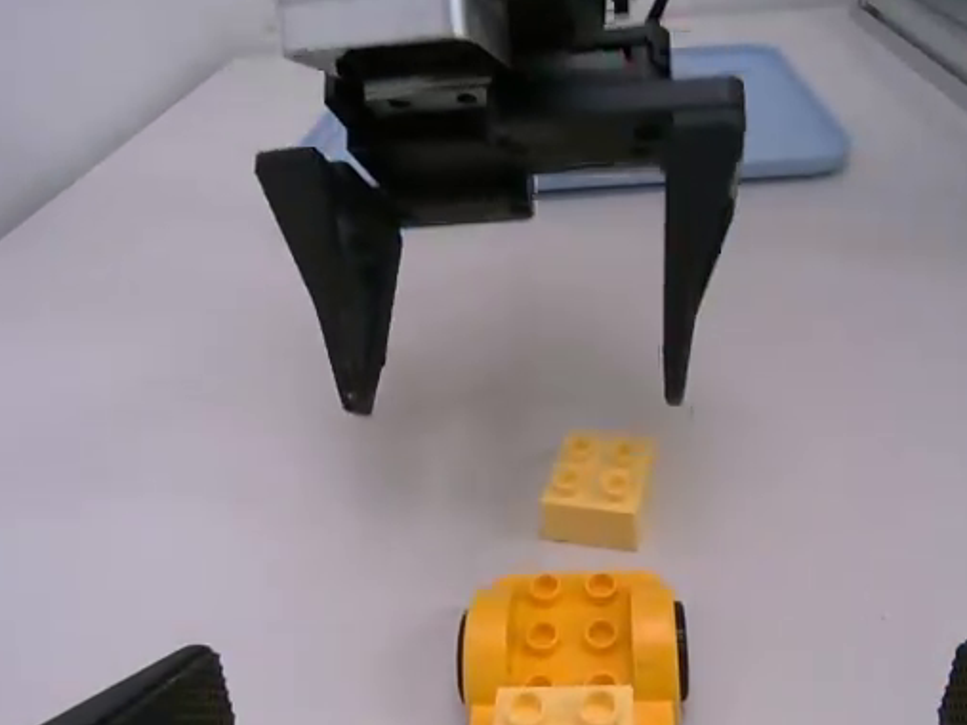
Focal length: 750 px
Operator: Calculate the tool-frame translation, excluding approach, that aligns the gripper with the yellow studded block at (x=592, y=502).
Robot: right: 0.2 cm / down: 6.1 cm
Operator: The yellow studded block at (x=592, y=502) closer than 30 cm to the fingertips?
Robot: yep
